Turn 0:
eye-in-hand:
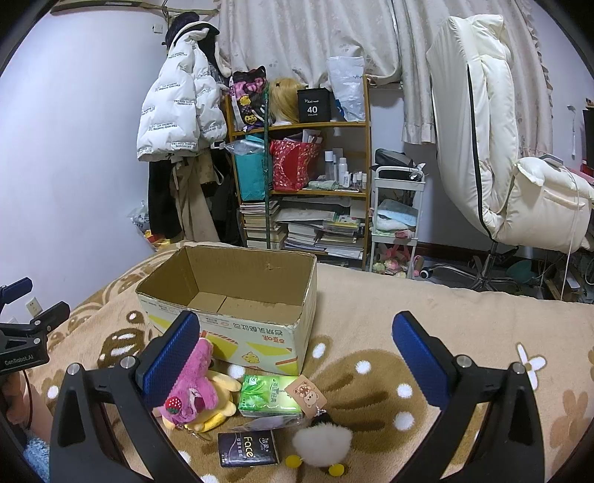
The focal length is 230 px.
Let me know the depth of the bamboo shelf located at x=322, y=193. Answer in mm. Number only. 1051
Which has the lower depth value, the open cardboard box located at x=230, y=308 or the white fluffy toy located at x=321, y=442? white fluffy toy
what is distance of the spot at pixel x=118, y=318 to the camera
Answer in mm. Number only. 356
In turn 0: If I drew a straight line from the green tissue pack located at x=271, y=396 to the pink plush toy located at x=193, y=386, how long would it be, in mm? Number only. 90
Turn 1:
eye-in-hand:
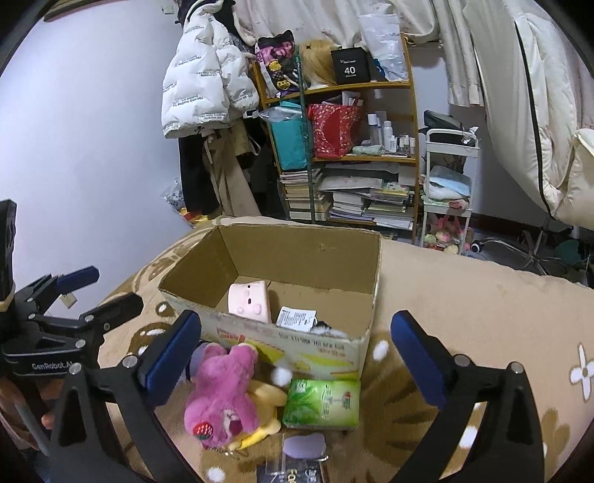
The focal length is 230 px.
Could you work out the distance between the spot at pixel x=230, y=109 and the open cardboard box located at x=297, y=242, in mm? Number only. 871
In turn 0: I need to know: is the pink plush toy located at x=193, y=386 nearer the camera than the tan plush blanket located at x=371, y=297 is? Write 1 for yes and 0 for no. 1
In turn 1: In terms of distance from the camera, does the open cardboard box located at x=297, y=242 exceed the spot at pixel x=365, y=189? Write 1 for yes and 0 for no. 0
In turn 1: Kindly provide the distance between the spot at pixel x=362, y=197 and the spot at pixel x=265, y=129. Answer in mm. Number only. 664
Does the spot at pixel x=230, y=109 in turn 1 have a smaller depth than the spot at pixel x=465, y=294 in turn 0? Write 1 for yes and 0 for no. 0
